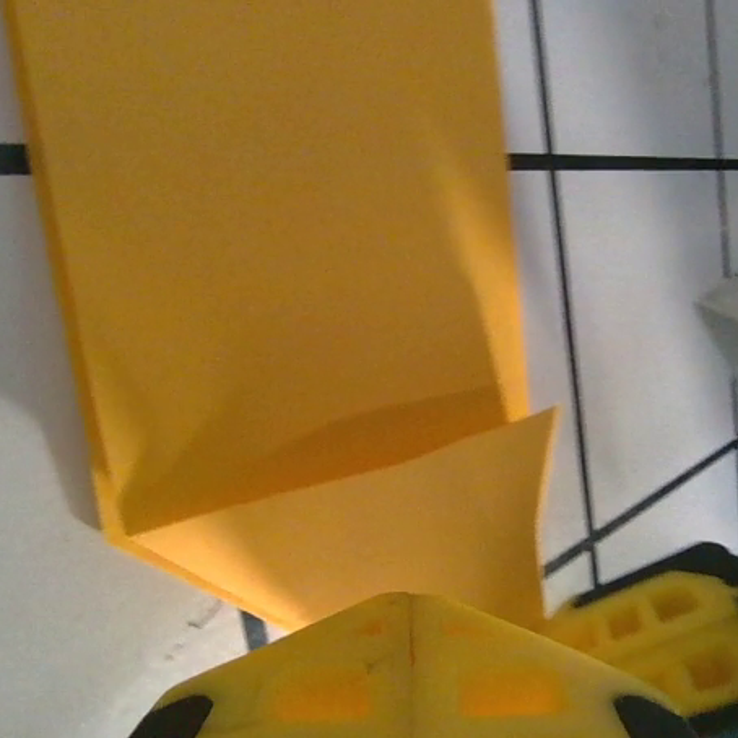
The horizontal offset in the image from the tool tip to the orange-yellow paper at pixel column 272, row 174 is 2.2 cm left.
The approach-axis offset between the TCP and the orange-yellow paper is 4.5 cm.
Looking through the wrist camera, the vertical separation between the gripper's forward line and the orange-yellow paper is 5.7 cm up.
